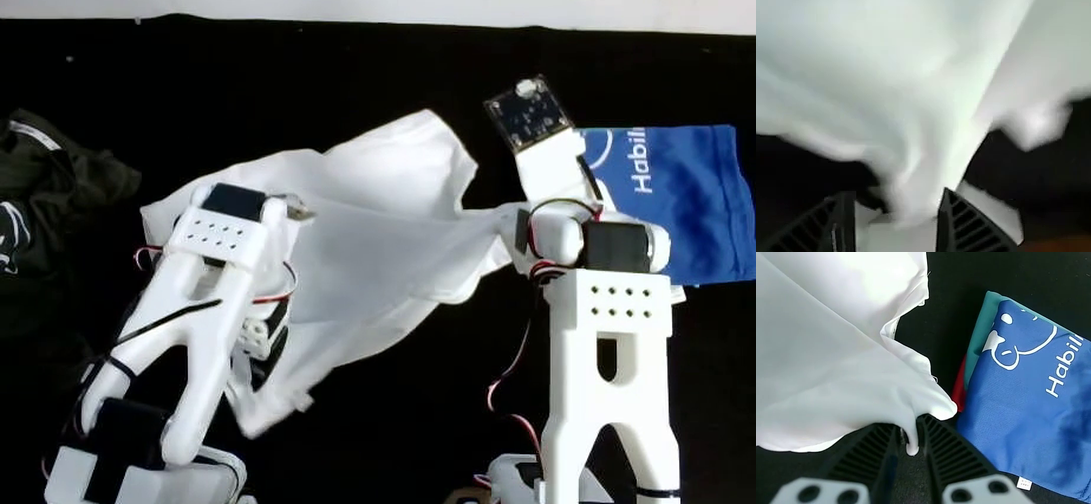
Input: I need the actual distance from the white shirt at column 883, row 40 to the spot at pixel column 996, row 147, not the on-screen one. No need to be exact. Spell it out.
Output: Seventy millimetres.
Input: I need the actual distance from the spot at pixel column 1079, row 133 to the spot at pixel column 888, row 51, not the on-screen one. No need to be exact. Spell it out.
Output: Ninety-four millimetres.
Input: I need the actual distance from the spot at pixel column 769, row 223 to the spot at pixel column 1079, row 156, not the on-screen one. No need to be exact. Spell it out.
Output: One hundred forty-four millimetres.
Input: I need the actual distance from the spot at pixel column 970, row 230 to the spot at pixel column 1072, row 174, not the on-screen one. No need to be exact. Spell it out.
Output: One hundred seven millimetres.
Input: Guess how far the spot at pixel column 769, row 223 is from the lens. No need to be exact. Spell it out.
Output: Two hundred millimetres.
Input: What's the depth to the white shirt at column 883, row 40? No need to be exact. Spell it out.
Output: One hundred fifty-four millimetres.
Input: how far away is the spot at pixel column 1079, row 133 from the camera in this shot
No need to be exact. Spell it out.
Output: Two hundred millimetres.
